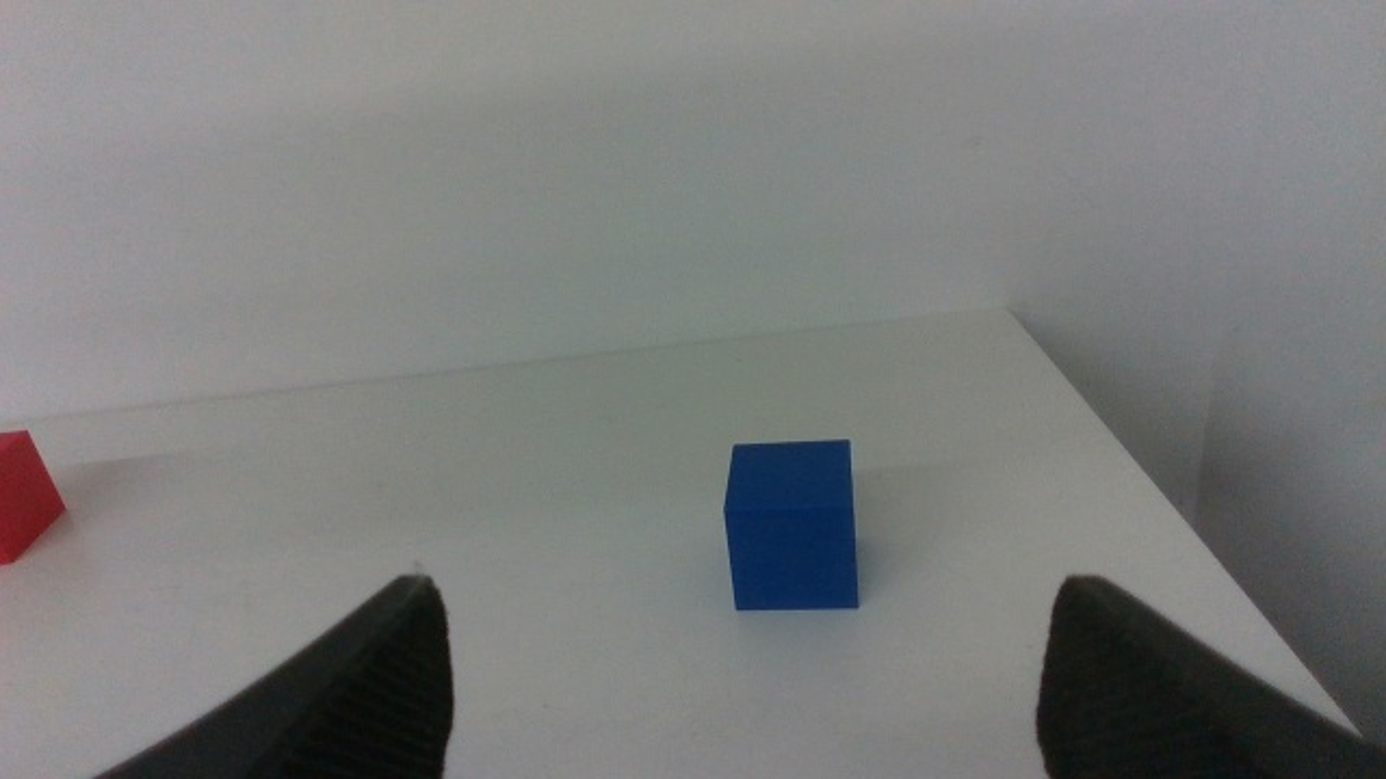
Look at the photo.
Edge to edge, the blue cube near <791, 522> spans 4.8 centimeters.
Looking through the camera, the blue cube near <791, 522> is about 36.9 centimeters away.
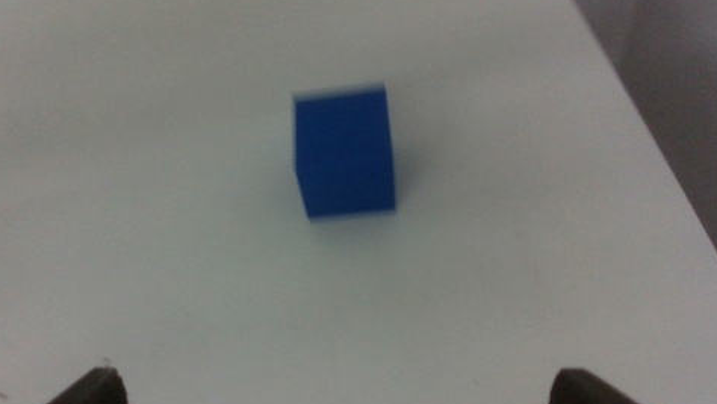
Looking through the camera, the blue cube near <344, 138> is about 34.5 centimeters away.
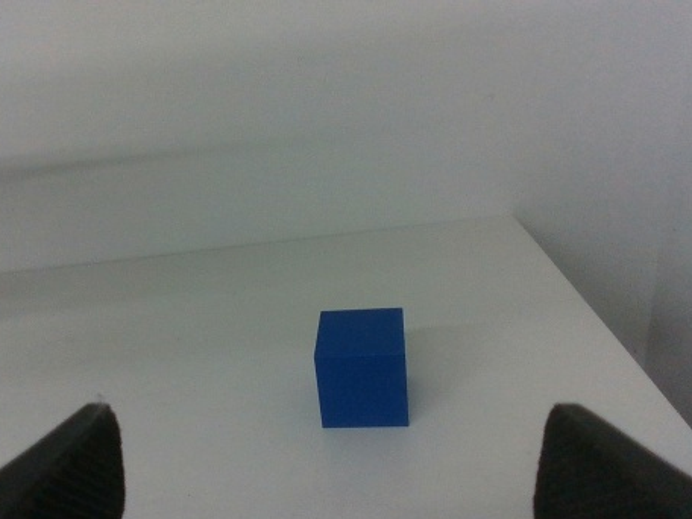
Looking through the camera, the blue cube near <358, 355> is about 36.7 centimeters away.
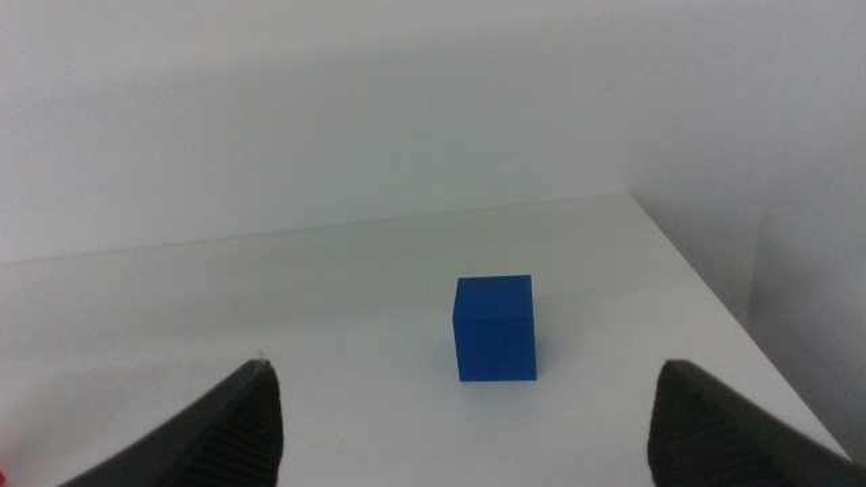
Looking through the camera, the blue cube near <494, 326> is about 37.0 centimeters away.
